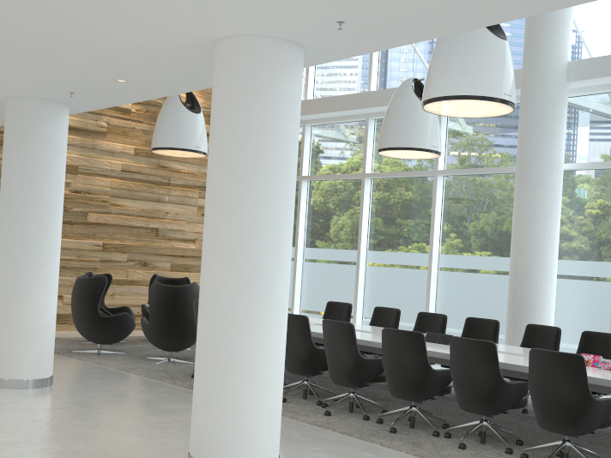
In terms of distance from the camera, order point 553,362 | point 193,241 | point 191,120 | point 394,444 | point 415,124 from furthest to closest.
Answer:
point 193,241 > point 191,120 > point 415,124 > point 394,444 > point 553,362

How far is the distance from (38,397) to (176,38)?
13.5 ft

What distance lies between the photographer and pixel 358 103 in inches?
536

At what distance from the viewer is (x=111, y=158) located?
1432cm

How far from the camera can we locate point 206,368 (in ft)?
17.5

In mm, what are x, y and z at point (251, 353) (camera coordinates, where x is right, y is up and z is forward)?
(-379, -870, 5270)

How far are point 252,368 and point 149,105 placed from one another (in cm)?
1047

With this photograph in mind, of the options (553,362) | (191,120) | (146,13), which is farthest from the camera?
(191,120)

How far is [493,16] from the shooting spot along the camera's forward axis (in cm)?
464

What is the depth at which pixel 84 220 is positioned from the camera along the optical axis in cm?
1397

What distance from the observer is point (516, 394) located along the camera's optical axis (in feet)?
21.4

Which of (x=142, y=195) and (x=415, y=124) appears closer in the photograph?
(x=415, y=124)

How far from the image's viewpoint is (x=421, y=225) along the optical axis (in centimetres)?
1311

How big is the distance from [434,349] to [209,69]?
3513 mm

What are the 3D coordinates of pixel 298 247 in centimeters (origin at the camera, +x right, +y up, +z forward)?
(-14, -36, 1492)

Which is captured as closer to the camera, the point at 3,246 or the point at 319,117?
the point at 3,246

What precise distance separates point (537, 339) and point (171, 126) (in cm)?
616

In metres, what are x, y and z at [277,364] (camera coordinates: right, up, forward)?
(-0.20, -0.97, 5.41)

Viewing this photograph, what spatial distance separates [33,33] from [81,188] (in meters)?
8.51

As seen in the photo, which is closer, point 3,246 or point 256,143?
point 256,143

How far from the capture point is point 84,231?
45.9 ft

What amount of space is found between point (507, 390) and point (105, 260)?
9565 millimetres

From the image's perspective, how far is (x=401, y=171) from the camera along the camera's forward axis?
1352cm
